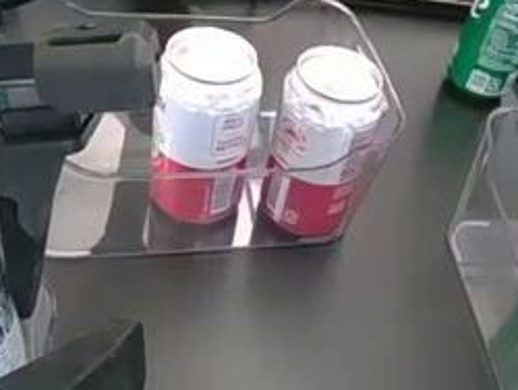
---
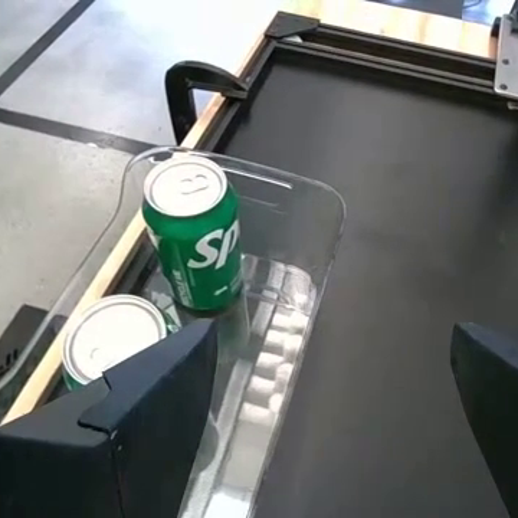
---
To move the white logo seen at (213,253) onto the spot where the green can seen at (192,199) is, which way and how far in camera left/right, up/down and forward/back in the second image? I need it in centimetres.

Left 1.0 cm, then up 3.5 cm, then back 2.2 cm

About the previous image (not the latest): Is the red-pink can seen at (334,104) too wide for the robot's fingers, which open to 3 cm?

Yes

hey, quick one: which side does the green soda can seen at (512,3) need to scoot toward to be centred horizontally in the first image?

Left

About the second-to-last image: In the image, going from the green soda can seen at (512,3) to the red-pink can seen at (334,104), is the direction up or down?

Down

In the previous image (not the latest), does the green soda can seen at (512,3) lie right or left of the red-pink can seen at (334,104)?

Right

